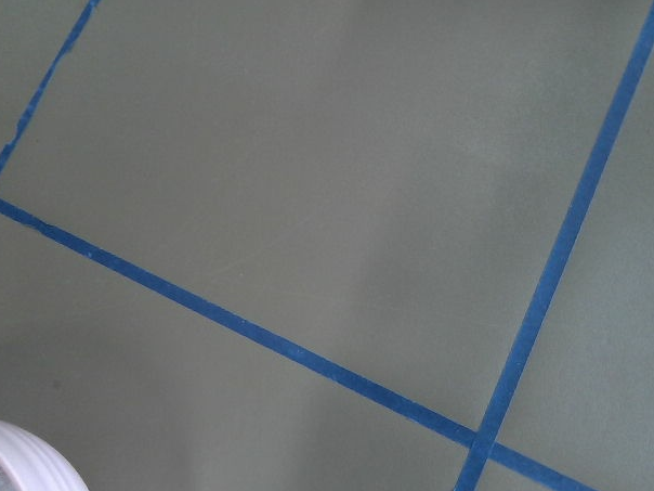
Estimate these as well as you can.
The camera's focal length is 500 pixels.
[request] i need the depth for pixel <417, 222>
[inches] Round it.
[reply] 12 inches.
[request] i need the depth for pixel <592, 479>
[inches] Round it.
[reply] 10 inches.
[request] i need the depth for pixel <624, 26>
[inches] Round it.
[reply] 12 inches.
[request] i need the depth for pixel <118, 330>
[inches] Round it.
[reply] 13 inches.
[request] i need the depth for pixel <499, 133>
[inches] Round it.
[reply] 12 inches.
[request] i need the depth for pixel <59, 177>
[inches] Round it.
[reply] 15 inches.
